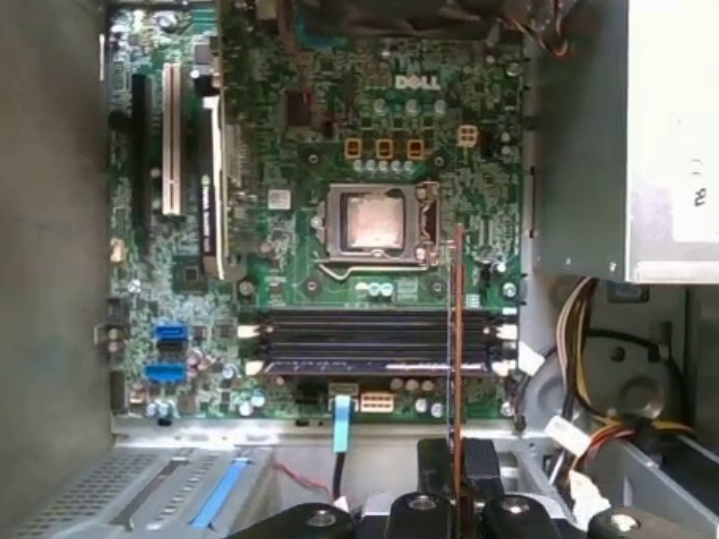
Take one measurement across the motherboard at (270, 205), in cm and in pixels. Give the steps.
Actual size ≈ 24.2 cm
Edges: (111, 202), (520, 211)
Apparent size = √((520 − 111)² + (211 − 202)²) = 409 px
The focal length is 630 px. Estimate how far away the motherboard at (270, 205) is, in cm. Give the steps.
Distance from the camera = focal length × actual size ÷ apparent size = 630 × 24.2 ÷ 409 = 37.3 cm
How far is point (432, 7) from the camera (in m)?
0.283
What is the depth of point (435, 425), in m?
0.390
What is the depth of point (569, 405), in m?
0.374
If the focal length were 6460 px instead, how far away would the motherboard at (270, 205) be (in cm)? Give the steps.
Distance from the camera = focal length × actual size ÷ apparent size = 6460 × 24.2 ÷ 409 = 382.2 cm
